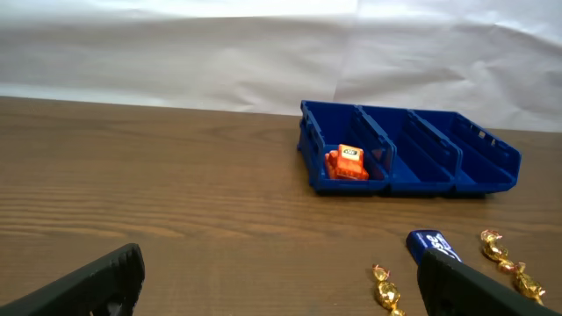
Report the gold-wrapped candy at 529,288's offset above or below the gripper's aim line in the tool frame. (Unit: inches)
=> It's 6.9 inches down in the gripper's frame.
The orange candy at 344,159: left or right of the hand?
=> The answer is right.
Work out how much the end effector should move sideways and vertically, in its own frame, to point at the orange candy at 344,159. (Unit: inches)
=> The gripper should go 3.1 inches right and 4.1 inches down.
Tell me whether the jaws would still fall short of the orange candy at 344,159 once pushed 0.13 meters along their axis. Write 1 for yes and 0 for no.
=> 1
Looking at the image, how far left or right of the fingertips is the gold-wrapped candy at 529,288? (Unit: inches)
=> About 10.0 inches right.
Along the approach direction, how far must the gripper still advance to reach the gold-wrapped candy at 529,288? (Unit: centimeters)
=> 14.6 centimeters or so.
